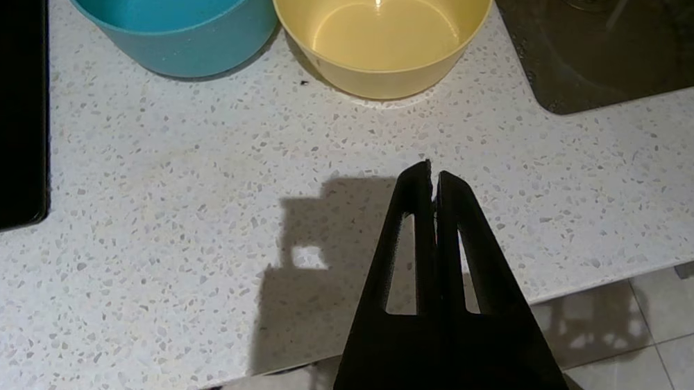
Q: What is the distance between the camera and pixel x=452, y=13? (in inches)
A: 11.5
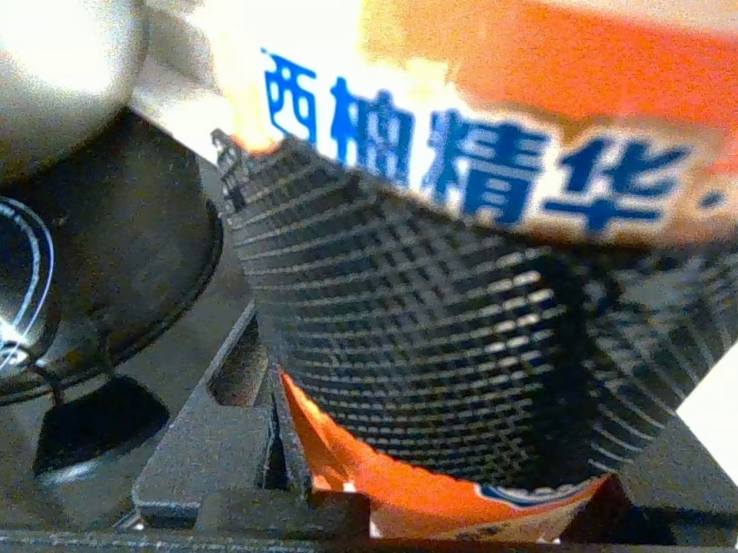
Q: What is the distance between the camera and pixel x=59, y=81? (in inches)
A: 9.6
